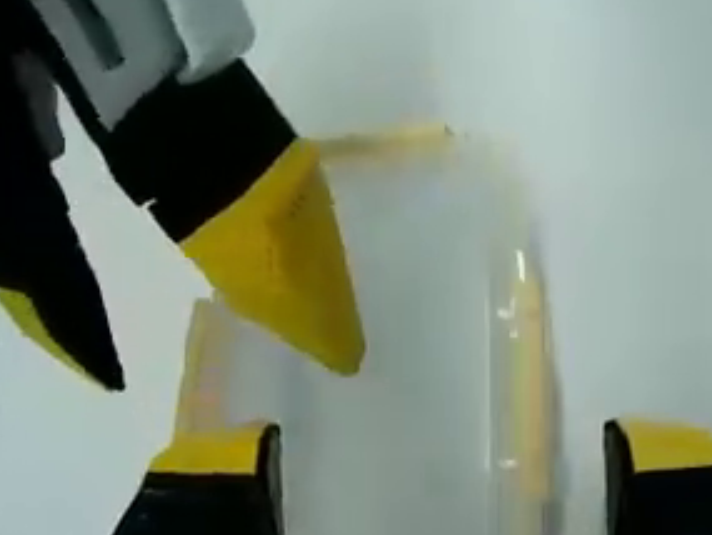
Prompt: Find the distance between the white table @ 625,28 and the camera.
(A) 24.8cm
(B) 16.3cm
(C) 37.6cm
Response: (A)

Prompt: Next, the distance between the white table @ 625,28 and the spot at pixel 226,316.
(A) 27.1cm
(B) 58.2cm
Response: (A)

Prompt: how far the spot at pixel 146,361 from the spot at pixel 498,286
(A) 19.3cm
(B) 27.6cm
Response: (A)

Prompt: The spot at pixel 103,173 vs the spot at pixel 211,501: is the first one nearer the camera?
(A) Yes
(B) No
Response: (B)

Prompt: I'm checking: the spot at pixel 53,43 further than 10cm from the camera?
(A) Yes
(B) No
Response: (B)

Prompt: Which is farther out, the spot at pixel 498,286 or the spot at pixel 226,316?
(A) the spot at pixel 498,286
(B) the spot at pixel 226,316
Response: (B)

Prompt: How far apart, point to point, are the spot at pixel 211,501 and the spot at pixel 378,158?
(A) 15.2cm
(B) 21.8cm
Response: (B)

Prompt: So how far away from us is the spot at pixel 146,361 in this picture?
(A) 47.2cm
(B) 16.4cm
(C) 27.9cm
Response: (C)

